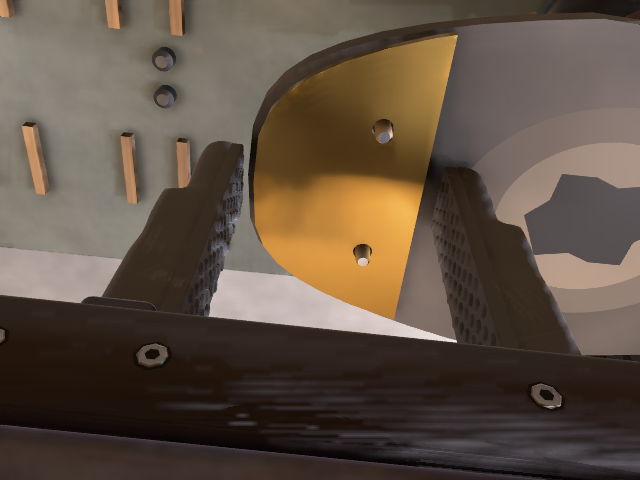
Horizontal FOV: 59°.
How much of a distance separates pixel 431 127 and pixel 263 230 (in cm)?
5.7

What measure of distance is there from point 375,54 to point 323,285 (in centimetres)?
7.4

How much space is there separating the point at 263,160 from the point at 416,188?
4.4 centimetres

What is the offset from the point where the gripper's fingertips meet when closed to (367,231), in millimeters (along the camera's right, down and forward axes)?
(8, 13, 5)

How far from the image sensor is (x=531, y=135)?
152mm

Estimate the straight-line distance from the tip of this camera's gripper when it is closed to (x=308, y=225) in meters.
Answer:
0.01

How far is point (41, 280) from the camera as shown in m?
1.47

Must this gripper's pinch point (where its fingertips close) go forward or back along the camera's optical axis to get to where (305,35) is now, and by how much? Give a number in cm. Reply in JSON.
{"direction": "forward", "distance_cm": 20.2}

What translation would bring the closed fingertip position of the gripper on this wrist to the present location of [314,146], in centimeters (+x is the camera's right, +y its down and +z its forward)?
(-0.7, -1.0, -1.0)

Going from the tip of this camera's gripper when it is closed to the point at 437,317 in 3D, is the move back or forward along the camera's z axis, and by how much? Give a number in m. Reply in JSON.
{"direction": "forward", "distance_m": 0.026}

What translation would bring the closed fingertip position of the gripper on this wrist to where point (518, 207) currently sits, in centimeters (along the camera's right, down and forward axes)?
(5.2, 0.6, 0.1)

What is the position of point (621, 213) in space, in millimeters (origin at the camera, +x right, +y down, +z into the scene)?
(88, -8, 164)

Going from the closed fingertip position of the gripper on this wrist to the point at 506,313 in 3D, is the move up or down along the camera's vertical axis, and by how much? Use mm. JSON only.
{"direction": "down", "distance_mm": 30}

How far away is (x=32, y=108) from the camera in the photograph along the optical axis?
0.40 meters

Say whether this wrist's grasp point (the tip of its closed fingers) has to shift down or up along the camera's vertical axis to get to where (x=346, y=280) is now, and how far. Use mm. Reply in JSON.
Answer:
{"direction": "down", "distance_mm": 29}

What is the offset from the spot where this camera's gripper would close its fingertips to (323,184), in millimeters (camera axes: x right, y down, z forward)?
(-5, 0, -4)

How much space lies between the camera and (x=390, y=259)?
0.17 metres

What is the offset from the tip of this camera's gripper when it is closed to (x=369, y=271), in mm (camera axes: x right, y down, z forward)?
(10, 26, 13)

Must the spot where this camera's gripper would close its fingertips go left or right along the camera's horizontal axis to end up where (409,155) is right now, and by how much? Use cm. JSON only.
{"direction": "right", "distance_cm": 1.8}

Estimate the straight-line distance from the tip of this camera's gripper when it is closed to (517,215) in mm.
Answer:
53
